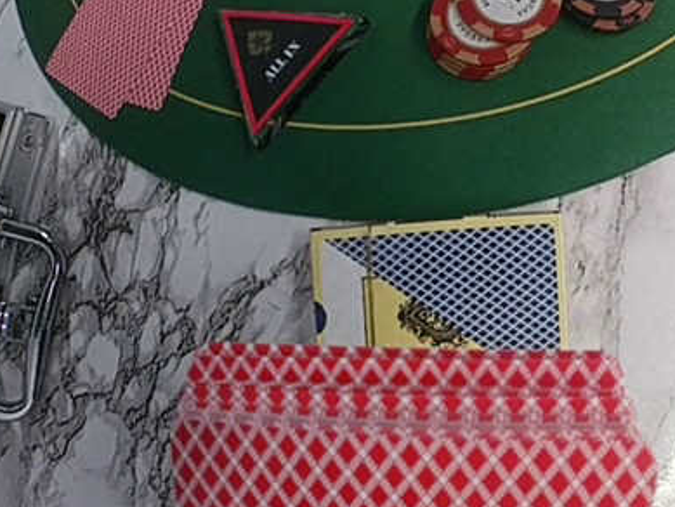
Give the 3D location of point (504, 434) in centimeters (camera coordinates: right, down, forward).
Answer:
(1.8, 2.0, 6.1)

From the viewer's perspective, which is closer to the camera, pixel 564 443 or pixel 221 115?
pixel 564 443

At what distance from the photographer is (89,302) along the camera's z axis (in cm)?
26.8

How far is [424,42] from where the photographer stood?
0.222 metres

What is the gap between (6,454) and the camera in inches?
11.28

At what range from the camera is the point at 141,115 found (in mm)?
259

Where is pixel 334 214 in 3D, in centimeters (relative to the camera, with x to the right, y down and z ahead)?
(-0.1, -1.5, 23.1)

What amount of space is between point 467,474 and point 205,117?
0.715 ft

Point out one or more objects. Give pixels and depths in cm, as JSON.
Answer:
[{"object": "blue-backed card box", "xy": [462, 283], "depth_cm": 19.8}, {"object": "triangular marker", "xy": [283, 52], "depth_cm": 22.8}]

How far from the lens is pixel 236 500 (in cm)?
6.9

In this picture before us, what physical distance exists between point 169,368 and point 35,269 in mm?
96

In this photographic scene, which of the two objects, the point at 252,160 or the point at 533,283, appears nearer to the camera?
the point at 533,283

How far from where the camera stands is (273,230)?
0.240 meters

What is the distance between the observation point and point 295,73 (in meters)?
0.226

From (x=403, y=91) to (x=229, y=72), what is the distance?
0.255 ft

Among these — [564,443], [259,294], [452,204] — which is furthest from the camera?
[259,294]

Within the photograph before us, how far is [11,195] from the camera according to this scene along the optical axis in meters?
0.260
